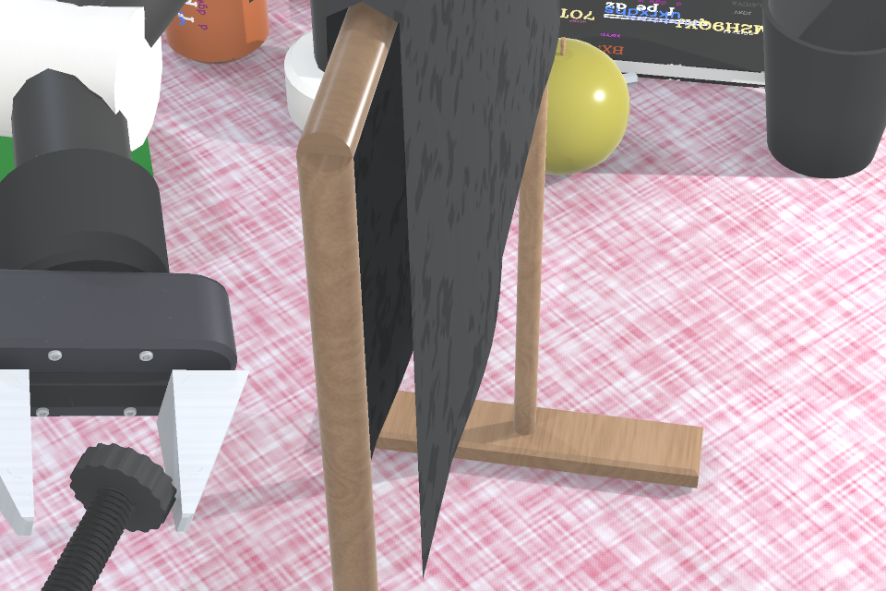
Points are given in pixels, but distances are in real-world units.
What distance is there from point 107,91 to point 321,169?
45.3 cm

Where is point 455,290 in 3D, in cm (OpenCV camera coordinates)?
(0.3, -0.1, 45.3)

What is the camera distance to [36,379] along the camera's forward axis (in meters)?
0.679

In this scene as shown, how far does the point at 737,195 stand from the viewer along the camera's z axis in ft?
3.144

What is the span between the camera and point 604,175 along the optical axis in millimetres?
971

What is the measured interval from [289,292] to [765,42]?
10.89 inches

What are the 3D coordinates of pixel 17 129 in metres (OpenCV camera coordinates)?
(-0.175, -0.068, 0.749)

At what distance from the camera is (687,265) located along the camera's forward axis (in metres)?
0.919

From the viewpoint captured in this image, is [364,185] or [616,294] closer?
[364,185]

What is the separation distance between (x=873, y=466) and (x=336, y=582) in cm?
47.4

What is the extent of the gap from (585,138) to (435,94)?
0.548 m

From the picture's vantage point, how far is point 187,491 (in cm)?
66.9

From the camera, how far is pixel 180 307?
69.5 centimetres

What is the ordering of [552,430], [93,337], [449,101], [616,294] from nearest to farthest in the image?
[449,101] → [93,337] → [552,430] → [616,294]

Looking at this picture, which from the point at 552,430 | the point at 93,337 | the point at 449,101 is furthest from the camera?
the point at 552,430

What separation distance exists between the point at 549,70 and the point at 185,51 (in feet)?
1.554

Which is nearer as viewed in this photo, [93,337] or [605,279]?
[93,337]

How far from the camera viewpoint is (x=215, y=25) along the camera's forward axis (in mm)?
1022

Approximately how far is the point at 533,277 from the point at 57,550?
0.789 ft

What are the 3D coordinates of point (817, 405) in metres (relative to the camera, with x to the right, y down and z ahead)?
(0.175, 0.052, 0.848)

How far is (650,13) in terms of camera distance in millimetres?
1059

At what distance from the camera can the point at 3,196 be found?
0.718m

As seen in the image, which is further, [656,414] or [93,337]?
[656,414]
